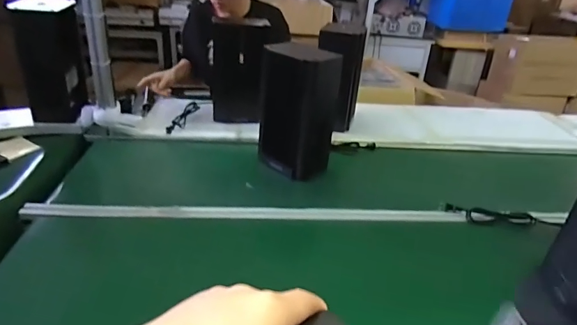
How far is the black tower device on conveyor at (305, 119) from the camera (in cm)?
118.6
